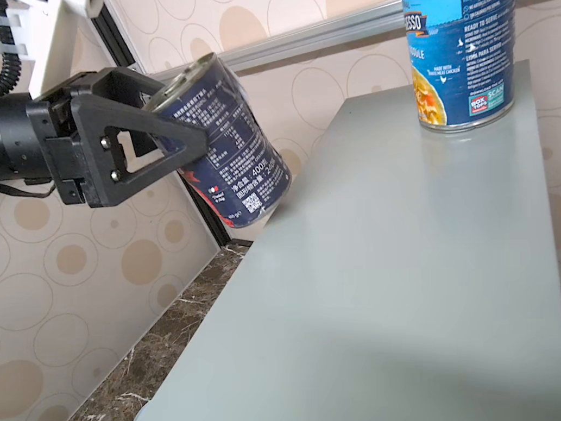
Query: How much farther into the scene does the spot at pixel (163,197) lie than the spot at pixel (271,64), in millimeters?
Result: ~288 mm.
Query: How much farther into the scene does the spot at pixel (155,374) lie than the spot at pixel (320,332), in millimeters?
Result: ~525 mm.
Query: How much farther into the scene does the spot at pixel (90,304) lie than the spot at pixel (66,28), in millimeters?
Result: ~564 mm.
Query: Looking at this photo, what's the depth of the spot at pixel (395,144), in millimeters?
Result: ~347 mm.
